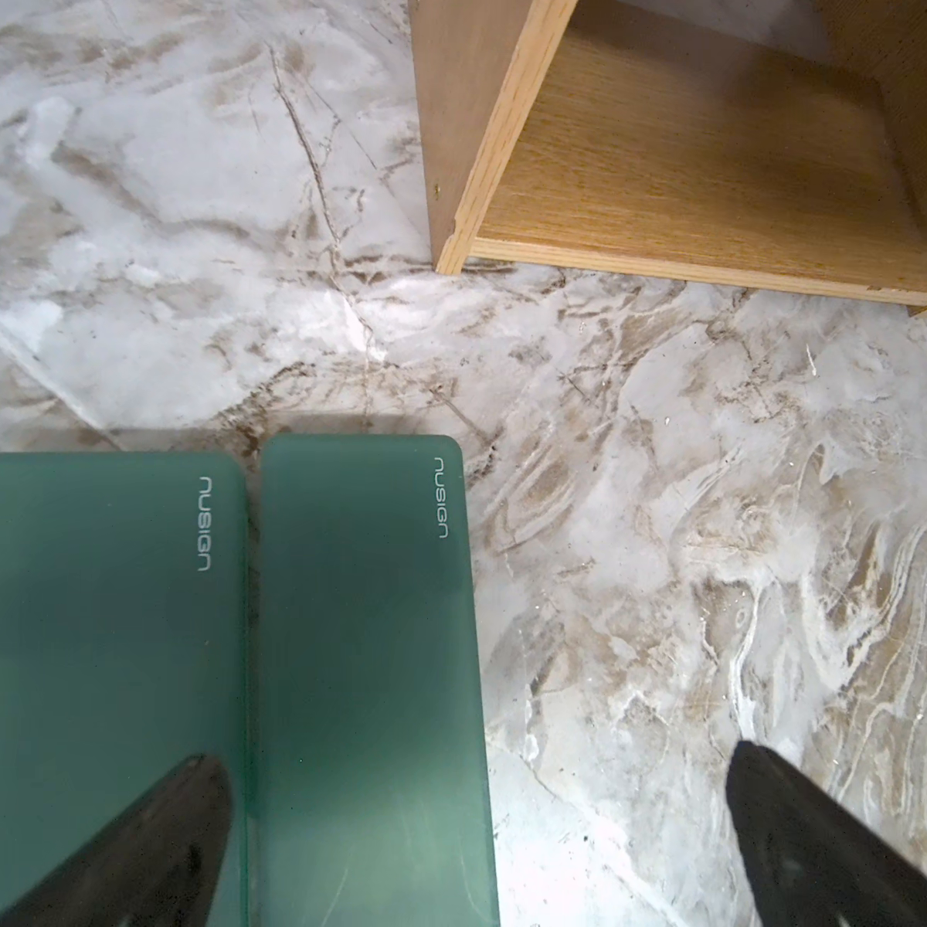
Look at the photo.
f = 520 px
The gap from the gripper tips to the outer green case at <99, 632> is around 4 in.
